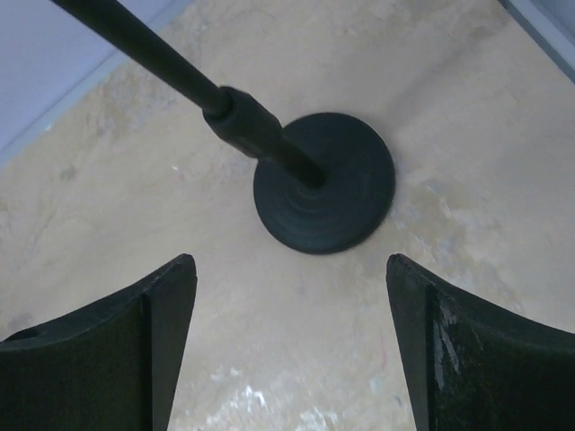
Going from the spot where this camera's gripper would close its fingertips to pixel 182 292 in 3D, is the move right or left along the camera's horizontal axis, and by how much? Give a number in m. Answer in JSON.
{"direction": "left", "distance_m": 0.037}

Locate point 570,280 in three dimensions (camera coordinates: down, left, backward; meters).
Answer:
(0.040, -0.176, -0.235)

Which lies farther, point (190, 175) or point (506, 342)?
point (190, 175)

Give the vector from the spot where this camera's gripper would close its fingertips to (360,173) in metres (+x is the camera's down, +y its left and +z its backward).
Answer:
(-0.047, -0.051, -0.129)

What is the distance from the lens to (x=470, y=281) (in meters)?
0.256

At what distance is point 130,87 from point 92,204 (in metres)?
0.124

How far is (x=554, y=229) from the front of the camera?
24.3 centimetres

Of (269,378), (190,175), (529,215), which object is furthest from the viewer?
(190,175)

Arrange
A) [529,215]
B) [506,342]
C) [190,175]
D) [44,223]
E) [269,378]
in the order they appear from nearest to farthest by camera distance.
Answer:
[506,342] → [529,215] → [269,378] → [190,175] → [44,223]

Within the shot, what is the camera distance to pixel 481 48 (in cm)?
27.9

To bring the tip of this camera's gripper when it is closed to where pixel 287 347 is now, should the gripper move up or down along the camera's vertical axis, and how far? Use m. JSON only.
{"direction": "down", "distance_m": 0.082}

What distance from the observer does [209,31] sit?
37.3 centimetres

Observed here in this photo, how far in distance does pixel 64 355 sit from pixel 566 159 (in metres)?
0.290

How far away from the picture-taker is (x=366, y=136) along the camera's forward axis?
0.927ft

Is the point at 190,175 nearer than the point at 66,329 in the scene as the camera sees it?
No

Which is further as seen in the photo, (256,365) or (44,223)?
(44,223)

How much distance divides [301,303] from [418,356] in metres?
0.188

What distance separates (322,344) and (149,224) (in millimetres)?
191

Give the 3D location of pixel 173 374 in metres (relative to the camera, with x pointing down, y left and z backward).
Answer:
(0.050, 0.036, -0.122)

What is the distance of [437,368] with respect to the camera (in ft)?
0.317

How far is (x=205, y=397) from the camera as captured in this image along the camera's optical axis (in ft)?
1.023

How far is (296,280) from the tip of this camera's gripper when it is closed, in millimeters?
154

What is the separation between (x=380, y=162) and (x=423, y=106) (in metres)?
0.057

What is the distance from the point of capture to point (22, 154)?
1.449ft

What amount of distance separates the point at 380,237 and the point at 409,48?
0.483ft

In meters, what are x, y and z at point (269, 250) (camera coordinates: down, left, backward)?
(0.028, 0.015, -0.313)

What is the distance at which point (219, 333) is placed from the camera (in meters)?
0.317
